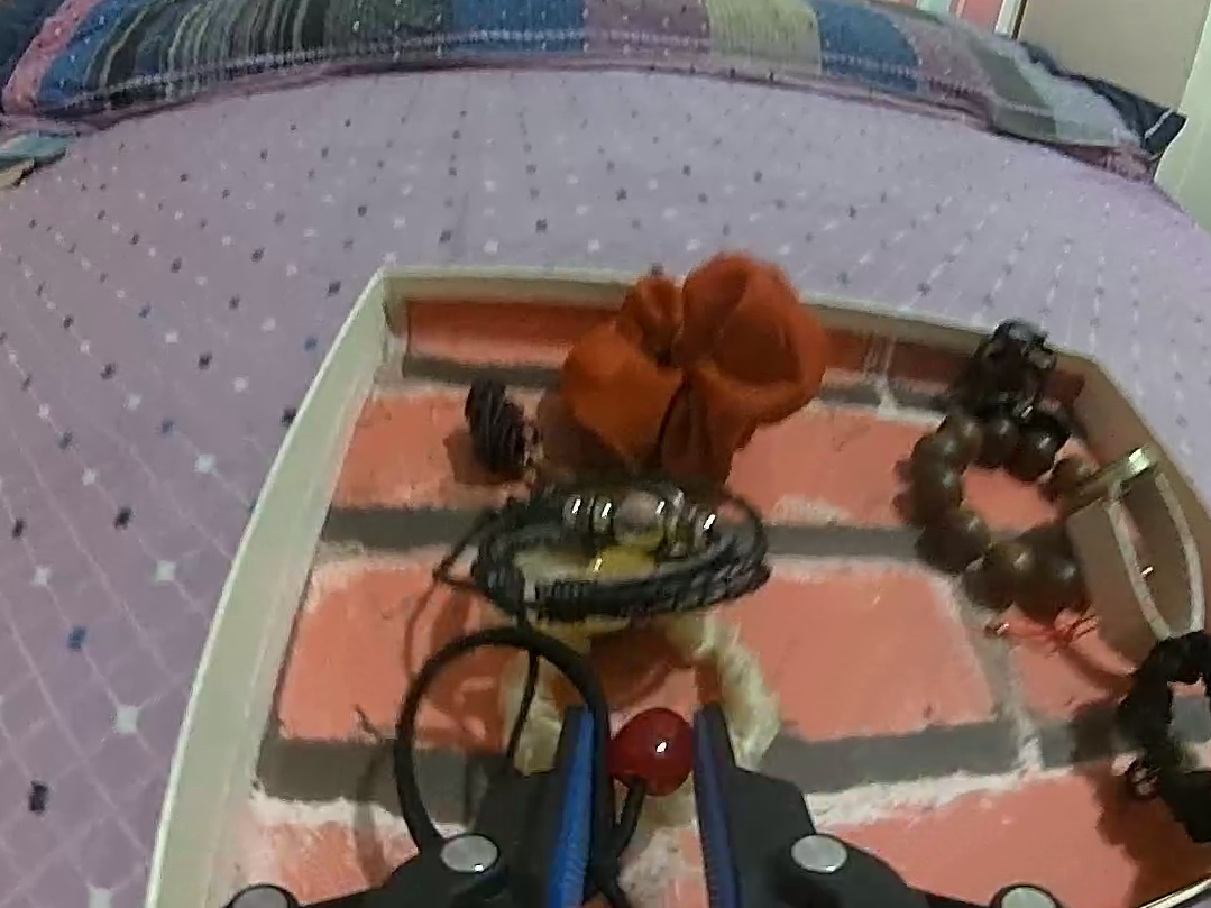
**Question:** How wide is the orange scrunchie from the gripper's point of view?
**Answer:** 2.8 in.

